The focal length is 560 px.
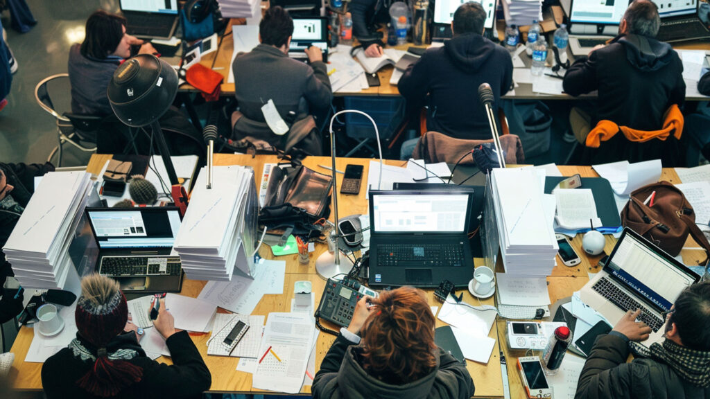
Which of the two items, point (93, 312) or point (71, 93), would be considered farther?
point (71, 93)

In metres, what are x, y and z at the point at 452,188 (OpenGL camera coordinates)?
(0.45, 0.05, -2.58)

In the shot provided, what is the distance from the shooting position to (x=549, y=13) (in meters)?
4.16

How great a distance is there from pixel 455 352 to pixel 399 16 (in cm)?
268

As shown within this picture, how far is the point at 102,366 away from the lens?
1933 millimetres

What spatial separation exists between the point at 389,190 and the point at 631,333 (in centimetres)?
117

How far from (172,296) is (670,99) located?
3.08 meters

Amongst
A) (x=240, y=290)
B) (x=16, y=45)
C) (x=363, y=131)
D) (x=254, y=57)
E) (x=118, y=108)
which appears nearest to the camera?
(x=118, y=108)

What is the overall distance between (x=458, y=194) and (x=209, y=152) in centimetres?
108

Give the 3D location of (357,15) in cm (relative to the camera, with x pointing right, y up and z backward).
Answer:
(2, 136, -409)

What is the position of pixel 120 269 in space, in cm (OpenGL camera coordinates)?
(-108, -32, -256)

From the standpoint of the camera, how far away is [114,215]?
2490 millimetres

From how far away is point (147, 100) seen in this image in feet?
6.93

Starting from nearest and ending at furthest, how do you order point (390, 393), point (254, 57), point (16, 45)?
point (390, 393) → point (254, 57) → point (16, 45)

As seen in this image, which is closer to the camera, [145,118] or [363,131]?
[145,118]

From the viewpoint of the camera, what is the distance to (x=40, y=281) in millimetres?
2318

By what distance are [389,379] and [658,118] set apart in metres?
2.63

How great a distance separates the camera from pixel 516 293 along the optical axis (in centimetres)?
243

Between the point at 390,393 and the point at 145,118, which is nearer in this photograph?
the point at 390,393

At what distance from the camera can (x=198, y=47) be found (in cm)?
392

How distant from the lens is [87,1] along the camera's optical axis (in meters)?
6.05

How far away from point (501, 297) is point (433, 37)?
7.64ft

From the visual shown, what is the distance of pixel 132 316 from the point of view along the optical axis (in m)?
2.39
